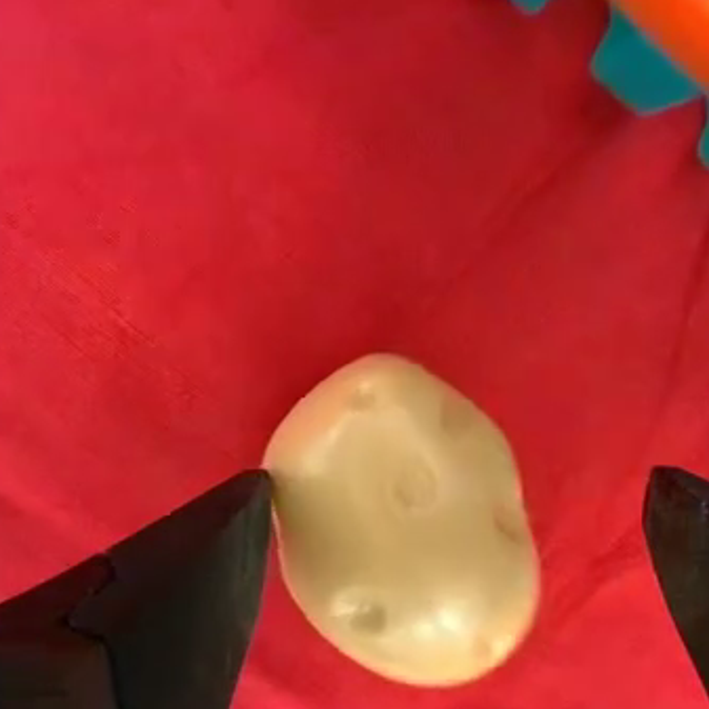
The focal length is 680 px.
### Which way must you shift to be aligned with the red cloth at <15, 245>: left or right?
A. left
B. right
A. left

### How far forward, along the gripper's axis, is the red cloth at <15, 245> from the tips of the jaws?
A. 8.0 cm
B. 4.1 cm
C. 15.5 cm
D. 2.1 cm
D. 2.1 cm

### Let me know the depth of the pale potato at <404, 518>.
A. 6.3 cm
B. 10.5 cm
B. 10.5 cm

### Across and up/down, how far is the pale potato at <404, 518> from where the TCP is pointing?
left by 0.6 cm; down by 0.0 cm

### Teleop question: on the wrist feed, do I drive up or down to aim at the red cloth at <15, 245>?
A. up
B. down
A. up

